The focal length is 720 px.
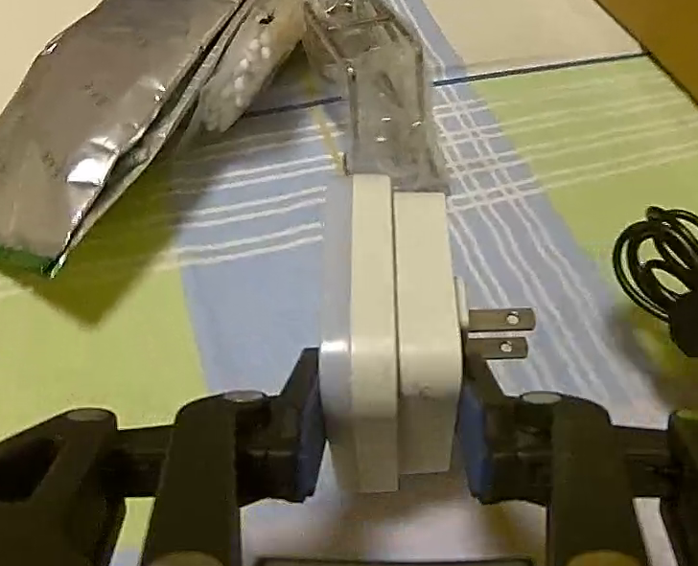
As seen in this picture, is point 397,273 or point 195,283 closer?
point 397,273

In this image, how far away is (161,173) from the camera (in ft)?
0.922

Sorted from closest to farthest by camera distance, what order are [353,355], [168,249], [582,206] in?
[353,355]
[168,249]
[582,206]

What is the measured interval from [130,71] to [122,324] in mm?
90

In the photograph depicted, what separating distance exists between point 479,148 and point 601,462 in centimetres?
23.1

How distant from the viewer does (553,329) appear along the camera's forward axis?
0.246 meters

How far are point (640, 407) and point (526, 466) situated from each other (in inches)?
5.64

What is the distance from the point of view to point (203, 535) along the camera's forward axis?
0.072 metres

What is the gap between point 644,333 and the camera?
24.5 cm

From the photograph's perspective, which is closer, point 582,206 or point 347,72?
point 347,72

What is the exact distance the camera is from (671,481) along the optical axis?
3.61 inches

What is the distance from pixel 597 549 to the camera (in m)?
0.067

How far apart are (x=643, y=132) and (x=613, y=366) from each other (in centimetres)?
13.4

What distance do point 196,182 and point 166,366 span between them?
0.083 metres

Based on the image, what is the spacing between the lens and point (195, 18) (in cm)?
25.8

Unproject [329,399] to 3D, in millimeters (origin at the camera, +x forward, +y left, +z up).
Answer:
(139, 4, -23)

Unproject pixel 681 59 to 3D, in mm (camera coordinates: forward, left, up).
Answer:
(326, -170, 111)

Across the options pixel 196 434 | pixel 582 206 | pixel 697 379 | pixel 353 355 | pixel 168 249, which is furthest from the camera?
pixel 582 206

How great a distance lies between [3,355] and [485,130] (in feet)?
0.715

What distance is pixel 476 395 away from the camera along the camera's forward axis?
126 mm

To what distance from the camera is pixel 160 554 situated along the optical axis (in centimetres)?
6.8

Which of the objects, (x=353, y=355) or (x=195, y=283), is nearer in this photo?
(x=353, y=355)

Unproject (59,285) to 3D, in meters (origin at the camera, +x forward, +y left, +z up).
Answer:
(0.247, 0.105, -0.003)
